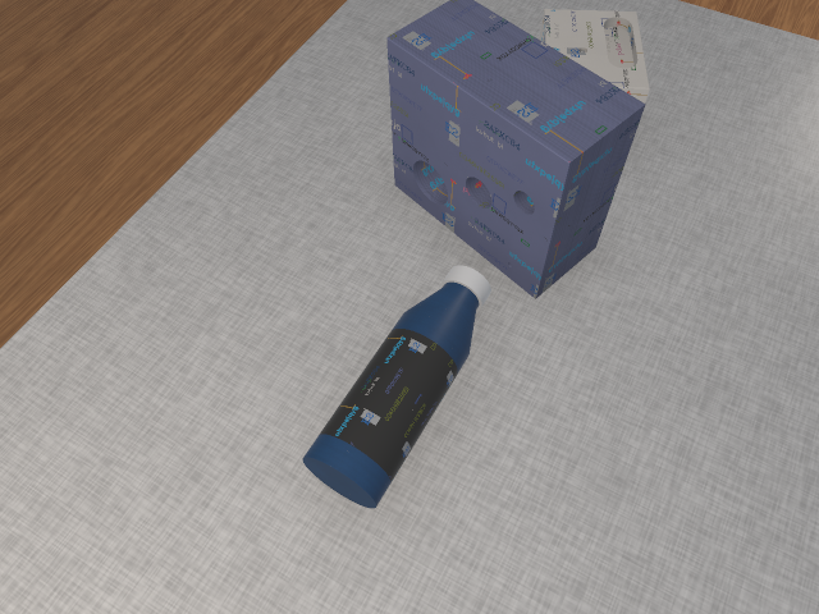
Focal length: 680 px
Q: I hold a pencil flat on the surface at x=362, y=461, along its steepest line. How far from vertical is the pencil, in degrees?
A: Roughly 65 deg.
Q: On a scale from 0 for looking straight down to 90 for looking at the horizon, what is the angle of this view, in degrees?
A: Roughly 32 deg.
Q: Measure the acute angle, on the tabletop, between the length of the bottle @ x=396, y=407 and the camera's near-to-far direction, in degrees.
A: Roughly 32 deg.
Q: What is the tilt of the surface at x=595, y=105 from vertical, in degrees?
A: Roughly 90 deg.
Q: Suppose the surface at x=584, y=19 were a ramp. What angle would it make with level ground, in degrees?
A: Roughly 0 deg.
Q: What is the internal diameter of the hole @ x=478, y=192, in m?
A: Roughly 0.02 m.
